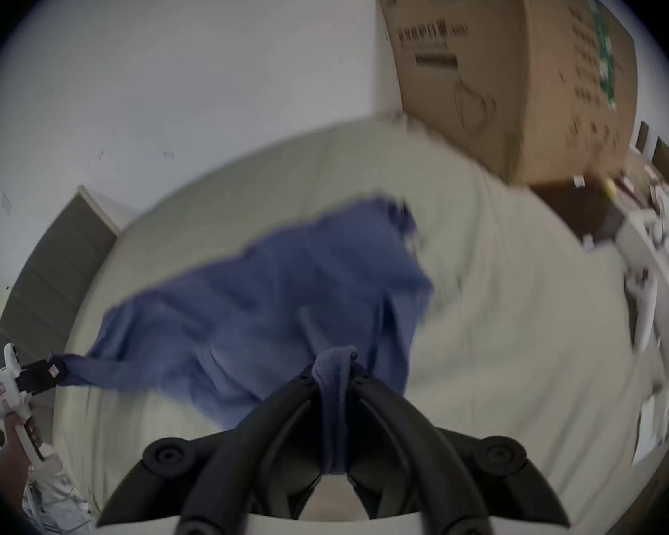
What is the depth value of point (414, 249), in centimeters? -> 26.5 centimeters
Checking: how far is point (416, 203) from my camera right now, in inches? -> 12.5 inches
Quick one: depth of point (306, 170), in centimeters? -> 47.8 centimeters
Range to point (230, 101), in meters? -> 0.584 meters
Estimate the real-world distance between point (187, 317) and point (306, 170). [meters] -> 0.387 meters
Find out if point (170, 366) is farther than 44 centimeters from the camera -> no
